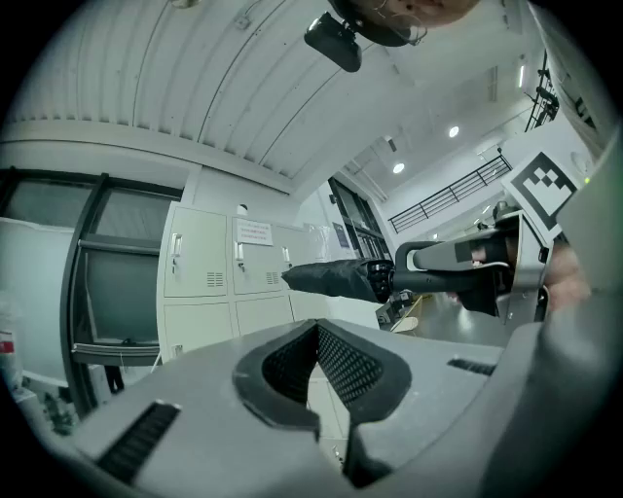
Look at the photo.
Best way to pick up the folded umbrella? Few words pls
Grip firmly around the shaft or handle
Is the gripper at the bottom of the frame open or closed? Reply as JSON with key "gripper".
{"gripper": "open"}
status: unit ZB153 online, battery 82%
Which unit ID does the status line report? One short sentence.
The status line reports unit ZB153.
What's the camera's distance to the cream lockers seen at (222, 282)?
58.1 centimeters
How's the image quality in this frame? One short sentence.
It's a usable but slightly soft fisheye view with heavy distortion and dark corners.
